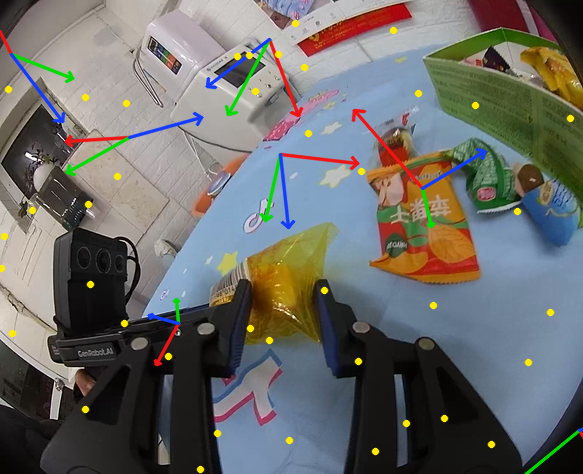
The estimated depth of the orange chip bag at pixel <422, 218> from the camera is 12.2 centimetres.
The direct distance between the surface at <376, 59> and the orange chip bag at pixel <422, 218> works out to 58.9 centimetres.
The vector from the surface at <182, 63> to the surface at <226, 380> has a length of 80.5 centimetres.
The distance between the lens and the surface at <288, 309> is 10.6 centimetres.
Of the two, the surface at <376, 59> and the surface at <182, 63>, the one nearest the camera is the surface at <376, 59>.
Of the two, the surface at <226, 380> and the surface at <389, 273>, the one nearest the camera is the surface at <389, 273>.
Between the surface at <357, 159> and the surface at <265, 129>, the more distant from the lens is the surface at <265, 129>.
